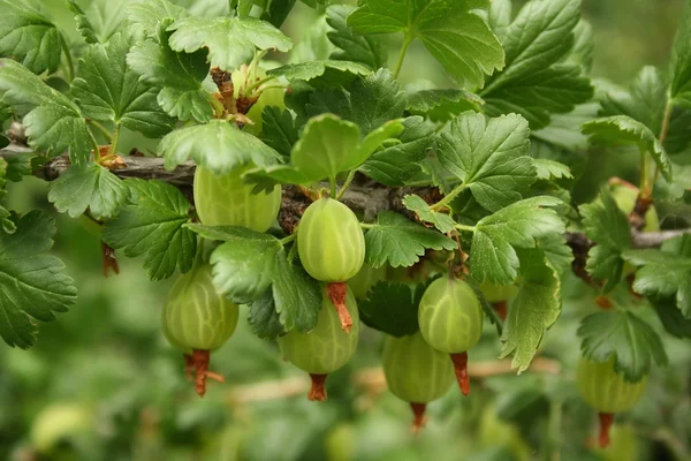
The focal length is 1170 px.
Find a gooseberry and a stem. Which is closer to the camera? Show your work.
Gooseberry: pixel (332, 249), depth ≈ 26.2 cm
Stem: pixel (663, 133), depth ≈ 34.2 cm
Compare the depths: 26.2 < 34.2
Answer: gooseberry
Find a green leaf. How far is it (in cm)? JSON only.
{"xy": [328, 150], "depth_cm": 25.1}
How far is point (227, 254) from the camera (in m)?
0.257
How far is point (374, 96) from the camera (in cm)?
28.3
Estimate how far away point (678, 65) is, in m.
0.333
